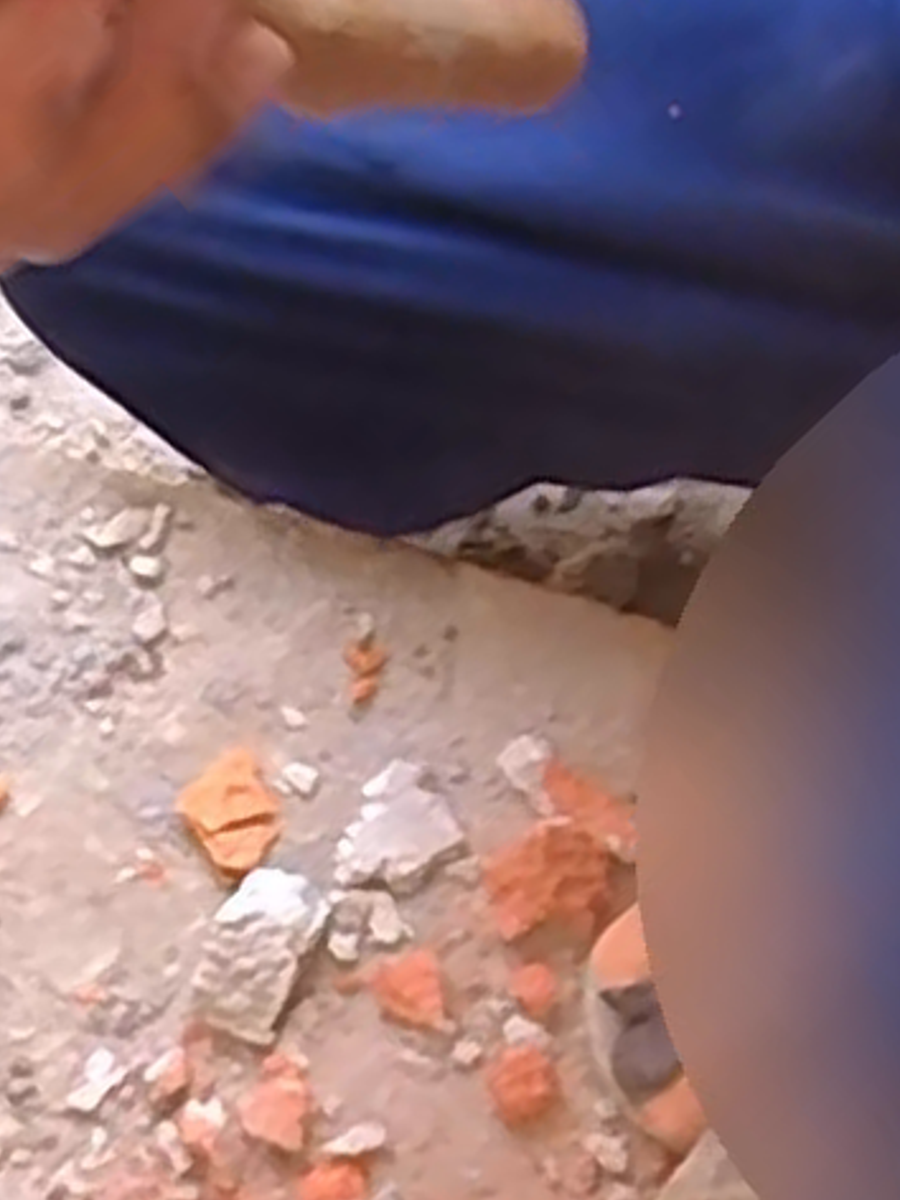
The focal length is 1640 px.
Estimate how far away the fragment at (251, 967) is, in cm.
55.6
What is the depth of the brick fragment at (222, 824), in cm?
57.7
